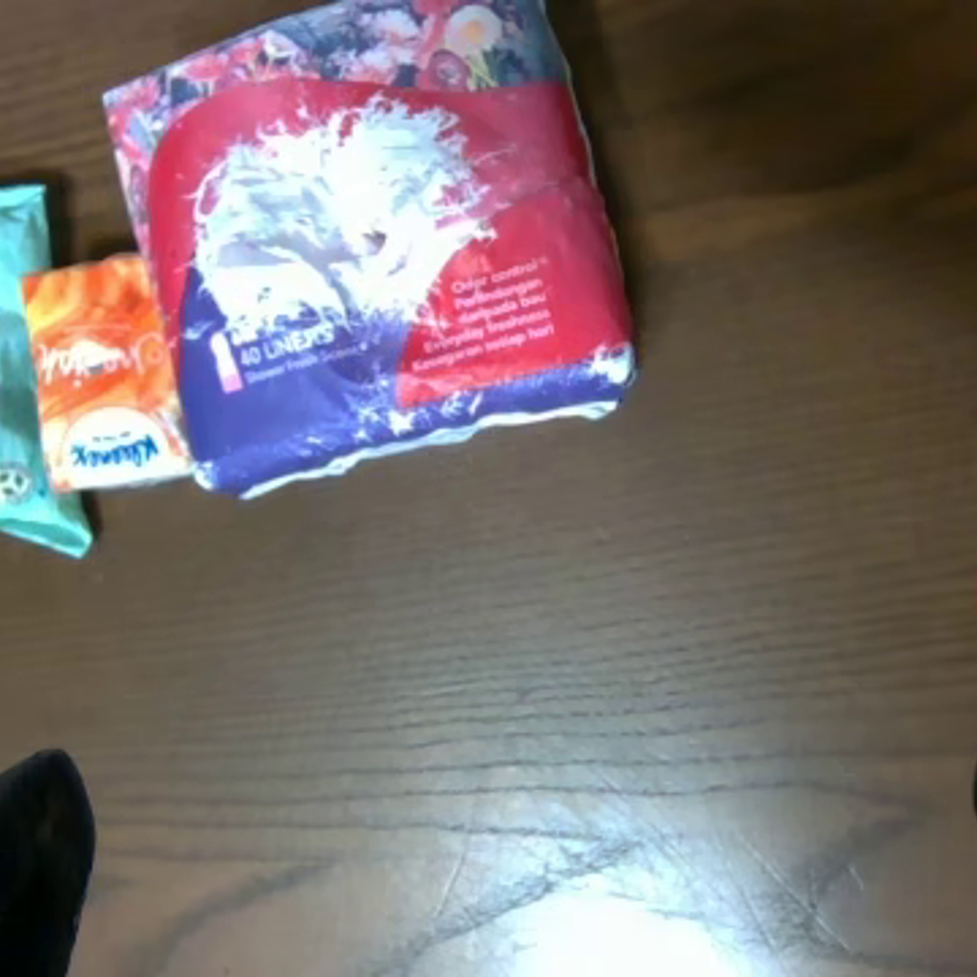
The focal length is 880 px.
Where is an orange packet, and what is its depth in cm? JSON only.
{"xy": [96, 335], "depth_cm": 27.8}
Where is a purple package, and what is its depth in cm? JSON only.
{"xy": [367, 207], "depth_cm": 22.9}
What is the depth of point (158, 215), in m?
0.25
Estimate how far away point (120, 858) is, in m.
0.32
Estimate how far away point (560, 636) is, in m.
0.29
